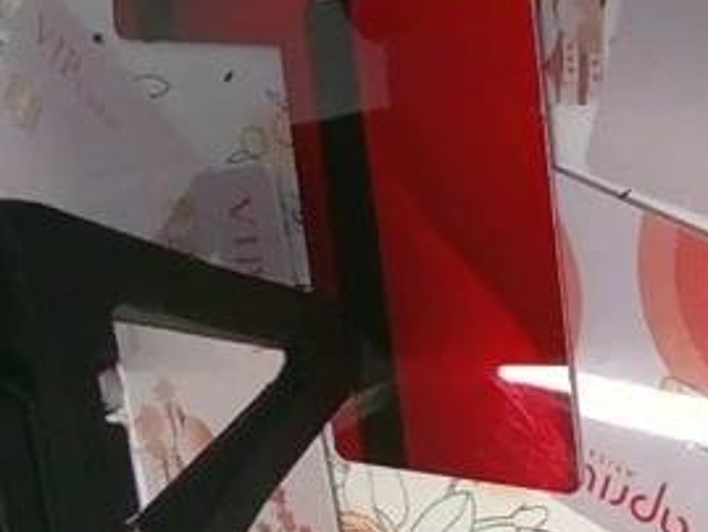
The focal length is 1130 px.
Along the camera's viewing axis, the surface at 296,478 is 23.0 cm out.
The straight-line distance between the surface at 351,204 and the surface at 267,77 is 2.9 cm.
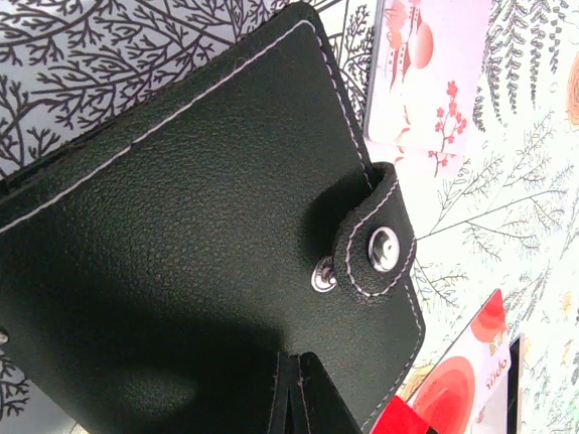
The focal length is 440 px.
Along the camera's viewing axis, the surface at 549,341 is 26.4 cm out.
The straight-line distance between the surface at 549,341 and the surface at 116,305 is 27.5 cm.
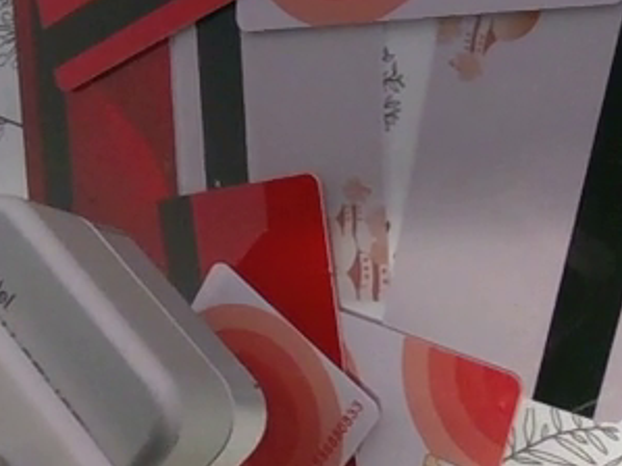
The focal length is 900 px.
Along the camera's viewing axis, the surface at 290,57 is 20.3 cm out.
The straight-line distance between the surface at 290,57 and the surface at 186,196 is 4.3 cm.
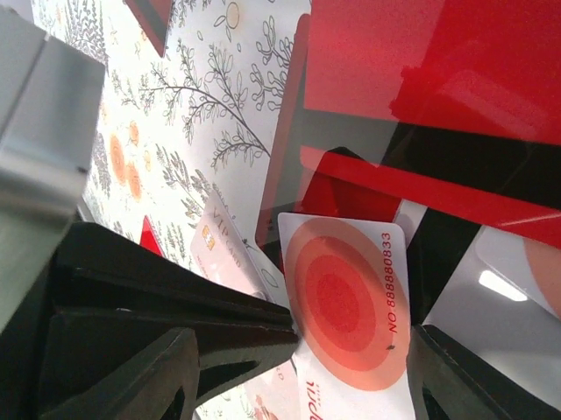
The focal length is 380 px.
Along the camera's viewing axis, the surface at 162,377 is 7.5 cm out.
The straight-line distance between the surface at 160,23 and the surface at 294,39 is 10.9 cm.
